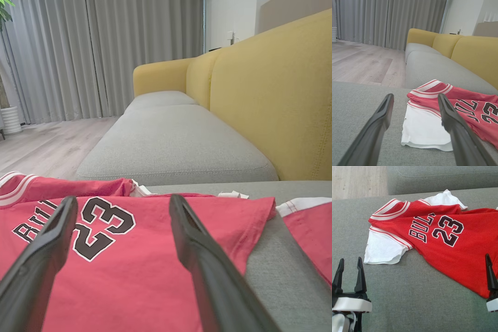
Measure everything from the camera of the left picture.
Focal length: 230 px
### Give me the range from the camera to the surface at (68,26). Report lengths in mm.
Roughly 3178 mm.

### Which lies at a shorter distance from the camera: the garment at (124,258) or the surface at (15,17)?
The garment at (124,258).

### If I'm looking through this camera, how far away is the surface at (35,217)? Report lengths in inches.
Roughly 12.3 in.

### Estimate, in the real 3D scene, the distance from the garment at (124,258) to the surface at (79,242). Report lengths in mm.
Roughly 68 mm.

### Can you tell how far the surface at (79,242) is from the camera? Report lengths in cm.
Roughly 26.3 cm.

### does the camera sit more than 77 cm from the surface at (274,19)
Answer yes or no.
Yes.

